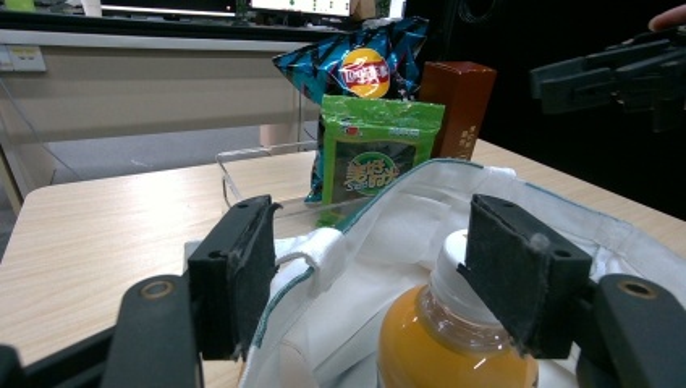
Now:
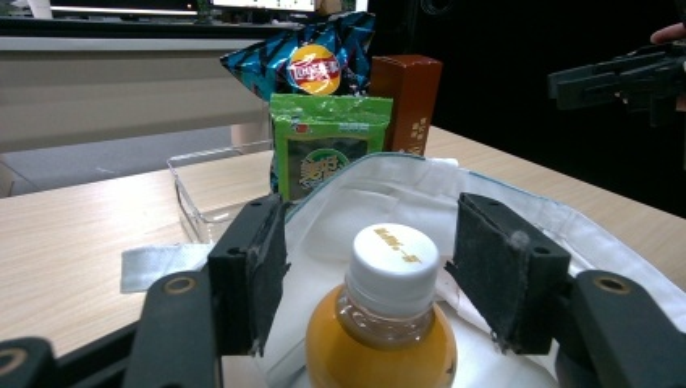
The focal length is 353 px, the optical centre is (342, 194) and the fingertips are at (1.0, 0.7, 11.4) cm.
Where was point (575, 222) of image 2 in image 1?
[636, 241]
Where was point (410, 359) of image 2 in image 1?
[491, 367]
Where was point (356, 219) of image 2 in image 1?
[406, 223]
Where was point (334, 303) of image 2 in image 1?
[414, 304]
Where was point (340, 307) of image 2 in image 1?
[423, 309]
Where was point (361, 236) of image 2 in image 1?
[449, 241]
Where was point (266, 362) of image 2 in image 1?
[312, 361]
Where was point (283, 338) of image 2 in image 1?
[328, 339]
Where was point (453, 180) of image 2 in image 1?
[509, 190]
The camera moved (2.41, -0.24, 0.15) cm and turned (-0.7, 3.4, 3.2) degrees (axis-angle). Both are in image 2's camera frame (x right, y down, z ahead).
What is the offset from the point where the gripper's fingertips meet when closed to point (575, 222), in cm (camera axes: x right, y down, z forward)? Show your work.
In image 1: (636, 241)
Lens distortion: small
Without the rotation = (636, 241) rotated by (0.7, -3.4, -3.2) degrees = (604, 219)
Disparity in x = 604 - 575 = 29 px
Pixels from centre = 604 - 342 = 262 px
Depth = (focal length * move right - pixels from centre * move ahead) / disparity = (353 * 2.41 - 262 * 0.15) / 29 = (850.73 - 39.3) / 29 = 811.43 / 29 = 28.0 cm
Right of the camera ~ 18.7 cm
Down from the camera ~ 2.2 cm
From the fingertips = (right, down, depth) - fingertips = (18.7, 2.2, 28.0) - (1.0, 0.7, 11.4) = (17.7, 1.5, 16.6) cm
Between the fingers? no
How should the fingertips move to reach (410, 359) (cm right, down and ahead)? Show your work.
In image 1: (491, 367)
Lens distortion: small
Without the rotation = (491, 367) rotated by (0.7, -3.4, -3.2) degrees = (475, 350)
Disparity in x = 475 - 410 = 65 px
Pixels from centre = 475 - 342 = 133 px
Depth = (focal length * move right - pixels from centre * move ahead) / disparity = (353 * 2.41 - 133 * 0.15) / 65 = (850.73 - 19.95) / 65 = 830.78 / 65 = 12.8 cm
Right of the camera = (x - centre x) * depth / focal length = (410 - 342) * 12.8 / 353 = 2.5 cm
Down from the camera = (y - centre y) * depth / focal length = (359 - 194) * 12.8 / 353 = 6.0 cm
From the fingertips = (right, down, depth) - fingertips = (2.5, 6.0, 12.8) - (1.0, 0.7, 11.4) = (1.5, 5.3, 1.4) cm
Between the fingers? no
